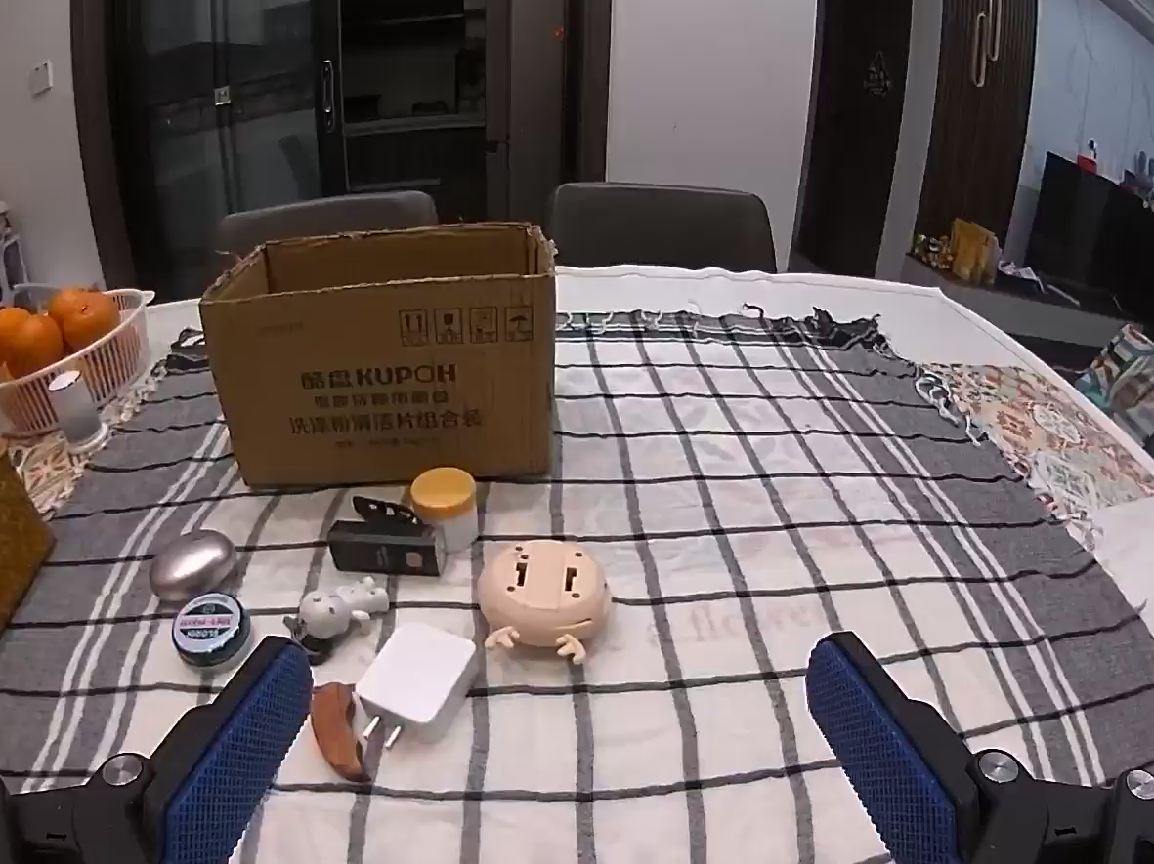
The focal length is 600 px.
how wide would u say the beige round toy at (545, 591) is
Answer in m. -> 0.068 m
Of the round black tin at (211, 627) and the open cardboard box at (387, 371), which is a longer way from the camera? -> The open cardboard box
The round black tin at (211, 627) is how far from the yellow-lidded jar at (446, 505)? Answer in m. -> 0.156 m
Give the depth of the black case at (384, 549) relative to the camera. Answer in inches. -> 13.5 in
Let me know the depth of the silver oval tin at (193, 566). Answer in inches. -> 12.5 in
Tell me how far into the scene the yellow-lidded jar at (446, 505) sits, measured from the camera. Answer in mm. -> 348 mm
